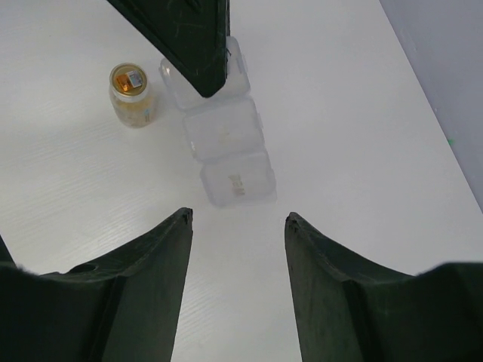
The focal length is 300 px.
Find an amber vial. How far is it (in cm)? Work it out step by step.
Location: (133, 99)
Endpoints: (111, 103), (151, 87)
Apparent span = √((151 - 111)² + (103 - 87)²) = 43 px
Actual span ≈ 5.0 cm
Distance from the camera = focal length × actual span / apparent span = 300 × 5.0 / 43 = 34.9 cm
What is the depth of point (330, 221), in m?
0.460
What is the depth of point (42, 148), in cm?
36.5
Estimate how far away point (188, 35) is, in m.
0.123
